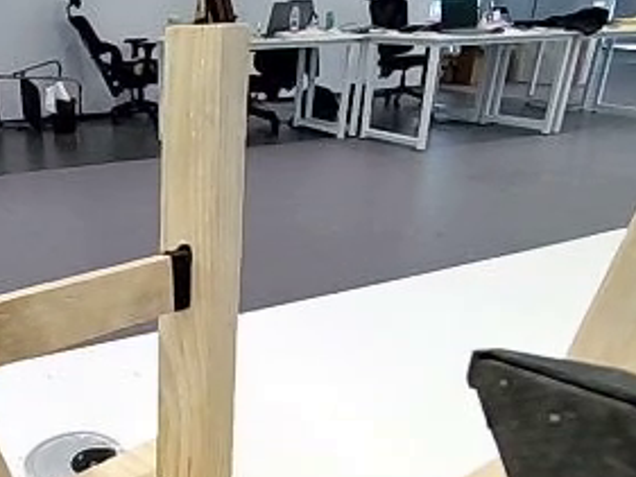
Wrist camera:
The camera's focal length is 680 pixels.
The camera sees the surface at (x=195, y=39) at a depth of 27.9 centimetres.
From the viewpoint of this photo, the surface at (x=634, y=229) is 20.3 centimetres away.
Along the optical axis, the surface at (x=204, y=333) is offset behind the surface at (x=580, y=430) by 21.0 centimetres.
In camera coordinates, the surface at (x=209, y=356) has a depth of 29.0 centimetres.
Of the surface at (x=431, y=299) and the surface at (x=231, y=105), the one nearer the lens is the surface at (x=231, y=105).
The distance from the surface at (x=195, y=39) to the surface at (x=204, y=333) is 11.7 centimetres.
